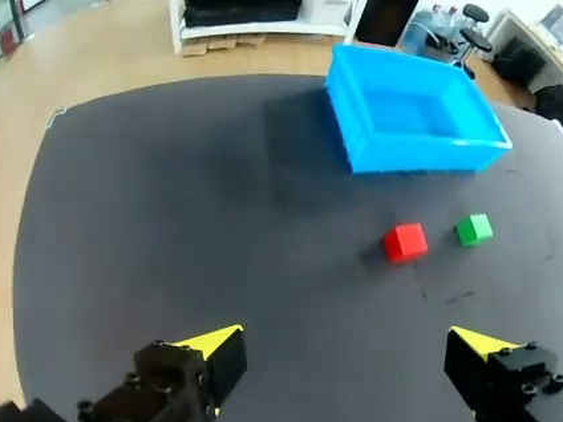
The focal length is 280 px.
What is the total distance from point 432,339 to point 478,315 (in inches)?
2.83

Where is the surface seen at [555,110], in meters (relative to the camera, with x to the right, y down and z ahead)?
(1.593, -0.677, 0.993)

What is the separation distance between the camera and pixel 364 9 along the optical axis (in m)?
1.479

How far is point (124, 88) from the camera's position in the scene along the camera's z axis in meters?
1.351

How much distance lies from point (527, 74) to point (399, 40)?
5.030 ft

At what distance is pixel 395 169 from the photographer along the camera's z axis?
0.311m

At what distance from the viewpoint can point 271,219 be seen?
0.917 ft

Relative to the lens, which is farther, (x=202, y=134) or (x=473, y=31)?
(x=473, y=31)

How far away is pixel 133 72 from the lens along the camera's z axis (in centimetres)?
141.1

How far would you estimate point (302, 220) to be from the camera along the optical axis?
28.1 centimetres

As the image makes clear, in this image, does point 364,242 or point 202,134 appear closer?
point 364,242

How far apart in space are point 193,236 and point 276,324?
0.115 metres

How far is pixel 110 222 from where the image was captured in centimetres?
26.1

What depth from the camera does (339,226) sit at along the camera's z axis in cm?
28.0

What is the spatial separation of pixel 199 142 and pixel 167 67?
1.495 meters

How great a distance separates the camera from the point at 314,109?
1.160ft

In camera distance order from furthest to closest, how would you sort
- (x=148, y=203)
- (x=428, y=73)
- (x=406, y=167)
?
(x=428, y=73) > (x=406, y=167) > (x=148, y=203)

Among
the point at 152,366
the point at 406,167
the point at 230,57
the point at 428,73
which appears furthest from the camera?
the point at 230,57

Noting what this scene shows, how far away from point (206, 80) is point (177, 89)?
4.4 centimetres

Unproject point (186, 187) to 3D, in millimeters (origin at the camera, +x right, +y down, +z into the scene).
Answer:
(-103, -25, 289)

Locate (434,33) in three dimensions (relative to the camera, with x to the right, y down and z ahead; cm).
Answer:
(103.3, -135.7, 153.7)

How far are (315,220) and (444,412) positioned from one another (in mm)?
247

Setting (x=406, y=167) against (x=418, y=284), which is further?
(x=406, y=167)
